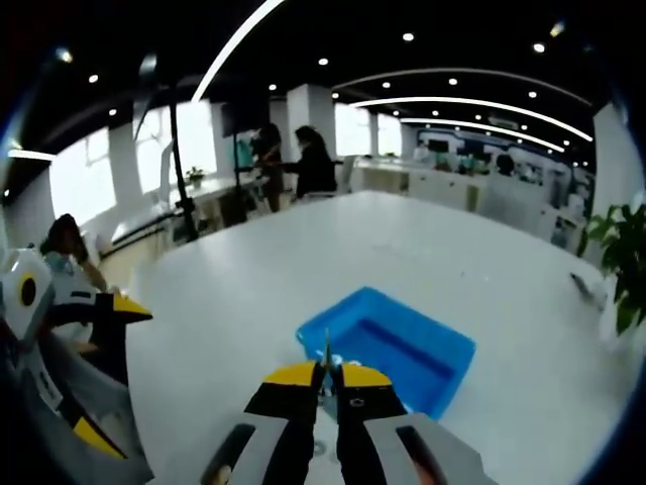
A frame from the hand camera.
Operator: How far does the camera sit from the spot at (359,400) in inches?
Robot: 2.6 inches
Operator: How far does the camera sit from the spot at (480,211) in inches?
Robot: 44.5 inches
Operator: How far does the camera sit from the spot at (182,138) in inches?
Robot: 110.8 inches
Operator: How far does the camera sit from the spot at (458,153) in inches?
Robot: 163.6 inches
